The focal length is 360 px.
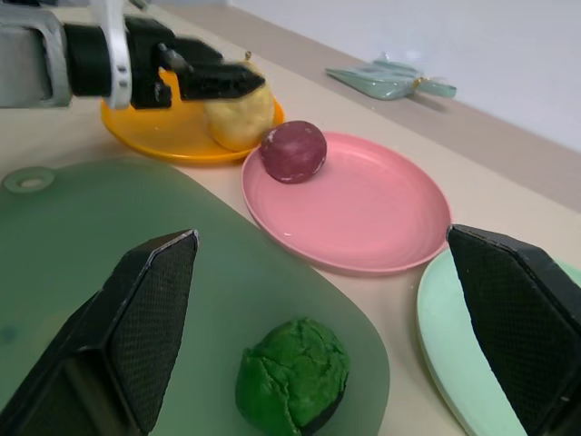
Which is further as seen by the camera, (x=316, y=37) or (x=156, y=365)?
(x=316, y=37)

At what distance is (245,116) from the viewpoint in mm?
335

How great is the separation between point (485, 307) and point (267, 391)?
4.31 inches

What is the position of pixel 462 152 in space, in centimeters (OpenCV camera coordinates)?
(23.3, -8.4, 47.3)

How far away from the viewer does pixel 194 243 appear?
9.7cm

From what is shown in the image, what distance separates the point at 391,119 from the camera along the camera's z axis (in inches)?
20.31

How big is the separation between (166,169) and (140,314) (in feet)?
0.956

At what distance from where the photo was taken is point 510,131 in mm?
557

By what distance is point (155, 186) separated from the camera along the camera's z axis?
1.040ft

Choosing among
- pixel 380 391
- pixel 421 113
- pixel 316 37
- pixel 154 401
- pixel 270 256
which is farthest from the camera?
pixel 316 37

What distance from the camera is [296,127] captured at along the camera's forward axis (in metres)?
0.330

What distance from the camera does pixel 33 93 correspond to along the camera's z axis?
0.220 m

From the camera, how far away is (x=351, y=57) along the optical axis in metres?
0.700

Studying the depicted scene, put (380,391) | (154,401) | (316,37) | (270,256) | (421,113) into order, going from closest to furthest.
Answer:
(154,401) → (380,391) → (270,256) → (421,113) → (316,37)

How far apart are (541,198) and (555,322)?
0.439 metres

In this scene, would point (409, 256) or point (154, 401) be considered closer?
point (154, 401)

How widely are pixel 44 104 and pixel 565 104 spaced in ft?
2.147

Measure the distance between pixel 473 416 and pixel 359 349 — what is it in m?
0.072

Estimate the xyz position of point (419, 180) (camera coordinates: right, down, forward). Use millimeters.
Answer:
(136, -36, 363)

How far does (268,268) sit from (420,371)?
0.406 ft

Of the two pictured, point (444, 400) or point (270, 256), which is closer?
point (444, 400)

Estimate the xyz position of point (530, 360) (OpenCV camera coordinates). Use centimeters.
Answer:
(4.6, 2.7, 6.7)

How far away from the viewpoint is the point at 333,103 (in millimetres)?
524
